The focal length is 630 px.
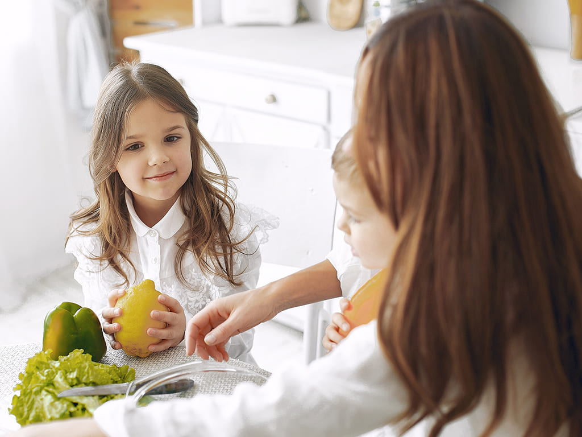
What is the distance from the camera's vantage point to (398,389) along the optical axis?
520 millimetres

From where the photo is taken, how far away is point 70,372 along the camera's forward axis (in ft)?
2.33

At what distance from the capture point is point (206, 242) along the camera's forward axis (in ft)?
4.01

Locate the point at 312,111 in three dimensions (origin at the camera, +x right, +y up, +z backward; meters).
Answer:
(0.06, 0.30, -1.79)

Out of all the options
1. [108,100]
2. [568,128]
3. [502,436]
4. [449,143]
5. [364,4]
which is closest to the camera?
[449,143]

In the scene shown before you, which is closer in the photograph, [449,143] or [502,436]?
[449,143]

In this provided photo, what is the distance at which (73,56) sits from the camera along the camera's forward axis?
2.50 meters

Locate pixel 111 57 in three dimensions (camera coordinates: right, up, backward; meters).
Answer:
(-0.77, 0.70, -2.73)

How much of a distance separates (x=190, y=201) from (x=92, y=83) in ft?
4.88

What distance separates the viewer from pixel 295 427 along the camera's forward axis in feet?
1.71

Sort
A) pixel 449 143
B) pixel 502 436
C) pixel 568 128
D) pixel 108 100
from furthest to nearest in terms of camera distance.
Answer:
pixel 568 128, pixel 108 100, pixel 502 436, pixel 449 143

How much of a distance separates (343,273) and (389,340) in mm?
532

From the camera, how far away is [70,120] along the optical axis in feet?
8.47

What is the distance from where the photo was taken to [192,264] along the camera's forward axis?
1245 mm

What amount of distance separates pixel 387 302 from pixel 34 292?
222cm

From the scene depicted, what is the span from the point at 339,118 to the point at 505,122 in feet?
4.18

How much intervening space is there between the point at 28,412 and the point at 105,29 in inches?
89.8

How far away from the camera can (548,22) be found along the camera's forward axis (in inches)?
76.4

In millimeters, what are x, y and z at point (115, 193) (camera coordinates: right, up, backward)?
(-343, 48, -1233)

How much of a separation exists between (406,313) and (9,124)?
224 centimetres

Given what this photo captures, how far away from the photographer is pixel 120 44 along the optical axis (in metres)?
2.70

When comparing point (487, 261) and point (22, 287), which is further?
point (22, 287)

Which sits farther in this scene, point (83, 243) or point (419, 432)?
point (83, 243)
